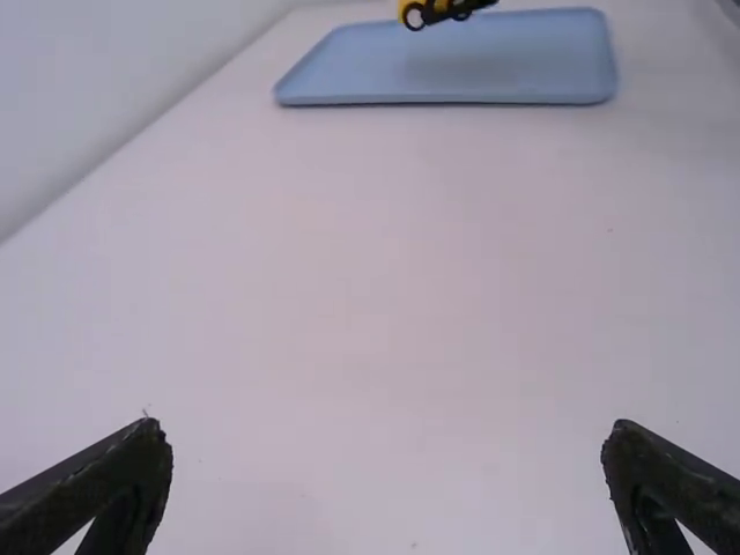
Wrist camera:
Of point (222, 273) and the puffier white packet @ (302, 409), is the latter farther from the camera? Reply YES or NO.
No puffier white packet in this image.
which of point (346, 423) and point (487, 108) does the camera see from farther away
Point (487, 108).
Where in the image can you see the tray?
(509, 82)
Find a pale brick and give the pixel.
Not in frame.
